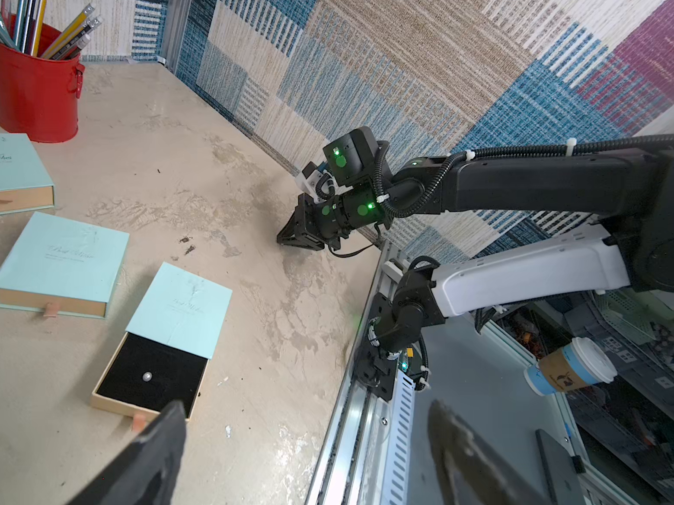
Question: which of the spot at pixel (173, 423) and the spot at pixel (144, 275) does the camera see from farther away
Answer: The spot at pixel (144, 275)

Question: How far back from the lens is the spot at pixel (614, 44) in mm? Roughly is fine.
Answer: 495 millimetres

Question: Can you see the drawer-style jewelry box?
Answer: Yes

